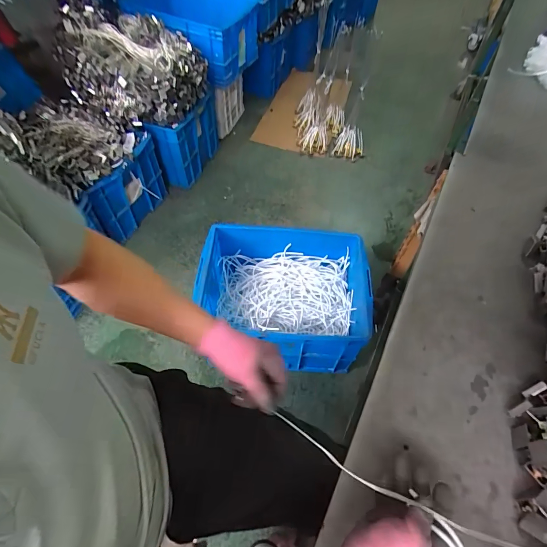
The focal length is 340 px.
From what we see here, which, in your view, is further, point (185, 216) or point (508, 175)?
point (185, 216)

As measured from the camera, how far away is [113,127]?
1.427 meters

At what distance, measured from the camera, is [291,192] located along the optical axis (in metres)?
1.752

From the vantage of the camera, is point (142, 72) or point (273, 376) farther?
point (142, 72)

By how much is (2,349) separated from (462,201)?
77.6 cm

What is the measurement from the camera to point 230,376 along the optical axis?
40.8 cm

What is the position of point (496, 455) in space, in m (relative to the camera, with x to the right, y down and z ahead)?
(0.299, 0.244, 0.425)

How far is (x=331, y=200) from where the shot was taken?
1820 mm

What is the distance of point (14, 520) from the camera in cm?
18.9

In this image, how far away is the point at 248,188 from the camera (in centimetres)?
181.1

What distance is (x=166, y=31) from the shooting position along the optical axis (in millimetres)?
1503

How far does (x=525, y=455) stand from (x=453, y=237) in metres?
0.398

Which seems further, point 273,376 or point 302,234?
point 302,234

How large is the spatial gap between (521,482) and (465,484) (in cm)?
7.0

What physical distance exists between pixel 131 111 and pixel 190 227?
528 mm

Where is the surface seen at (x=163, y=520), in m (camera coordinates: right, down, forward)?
(-0.123, 0.281, 0.375)

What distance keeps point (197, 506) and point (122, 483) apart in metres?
0.204

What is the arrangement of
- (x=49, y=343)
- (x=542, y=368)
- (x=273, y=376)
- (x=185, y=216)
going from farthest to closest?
(x=185, y=216) > (x=542, y=368) > (x=273, y=376) > (x=49, y=343)

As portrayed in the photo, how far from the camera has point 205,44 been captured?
63.50 inches

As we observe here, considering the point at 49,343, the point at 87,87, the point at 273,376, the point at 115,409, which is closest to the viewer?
the point at 49,343

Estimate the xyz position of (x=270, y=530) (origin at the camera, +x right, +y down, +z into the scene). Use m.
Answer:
(-0.007, 0.740, 0.933)

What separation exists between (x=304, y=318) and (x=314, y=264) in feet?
0.699

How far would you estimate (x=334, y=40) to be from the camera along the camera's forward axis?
5.644 ft
